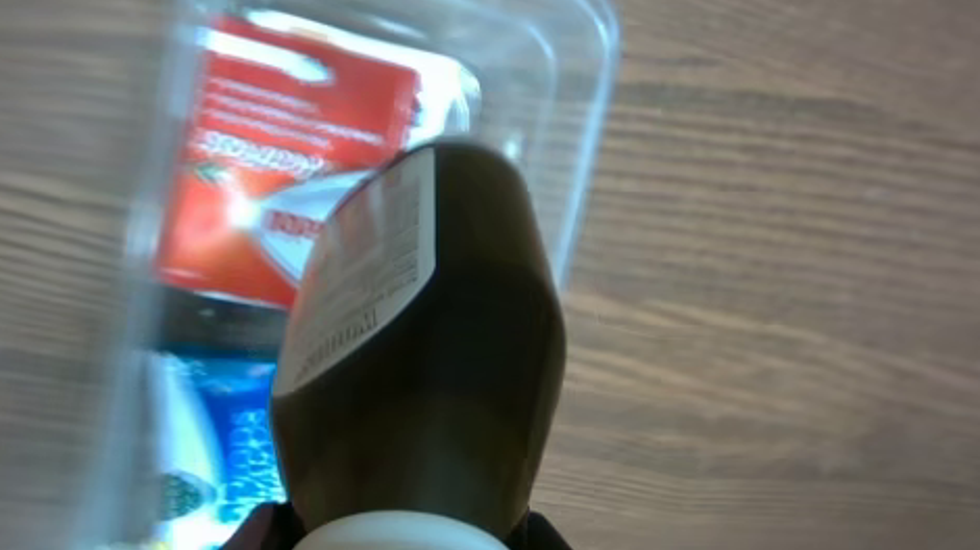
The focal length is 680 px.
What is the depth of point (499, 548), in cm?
7.7
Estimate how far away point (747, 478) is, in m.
0.372
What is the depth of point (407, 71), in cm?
22.4
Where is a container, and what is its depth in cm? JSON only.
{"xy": [499, 19], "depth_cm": 30.2}
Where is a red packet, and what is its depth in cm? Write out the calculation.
Position in the image: (303, 113)
Endpoints: (257, 303), (318, 42)
Size in pixels = √((318 − 257)² + (303 − 42)²) = 268 px
Actual size ≈ 8.9 cm
Depth = focal length × actual size / size in pixels = 680 × 8.9 / 268 = 22.6 cm
